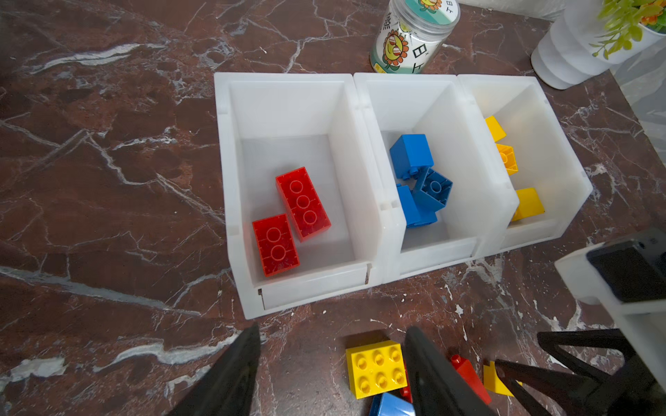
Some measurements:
1. Should the gripper be moved down or up in the picture so that it moves toward the labelled jar? Answer in JSON.
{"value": "up"}
2. So in this frame, is the labelled jar off to the right or the left of the gripper? Answer in JSON.
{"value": "right"}
3. Is the gripper currently left of the yellow lego at pixel [375, 366]? Answer in JSON.
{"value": true}
4. Please state whether the yellow lego at pixel [375, 366] is down or up from the labelled jar in the image frame. Answer in JSON.
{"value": "down"}
